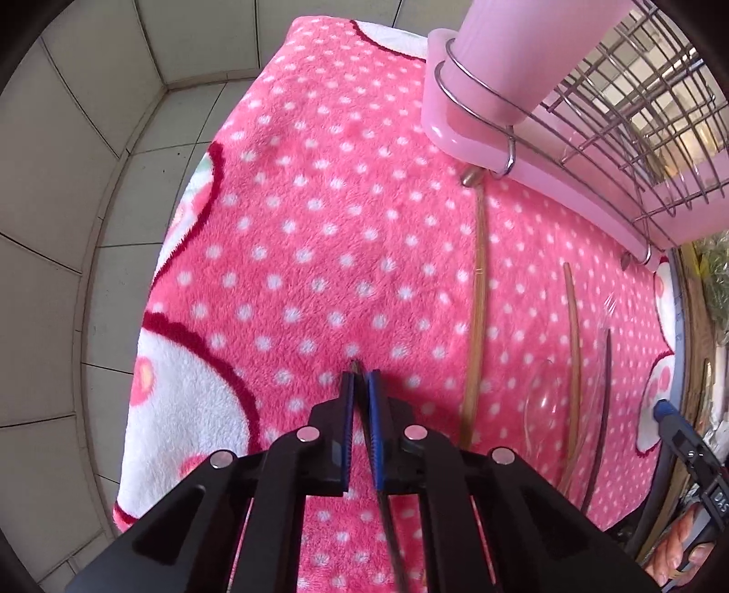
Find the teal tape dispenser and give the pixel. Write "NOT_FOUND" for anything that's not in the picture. NOT_FOUND
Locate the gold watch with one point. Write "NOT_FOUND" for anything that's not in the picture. NOT_FOUND
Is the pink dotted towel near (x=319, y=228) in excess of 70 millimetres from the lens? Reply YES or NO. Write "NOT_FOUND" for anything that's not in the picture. YES
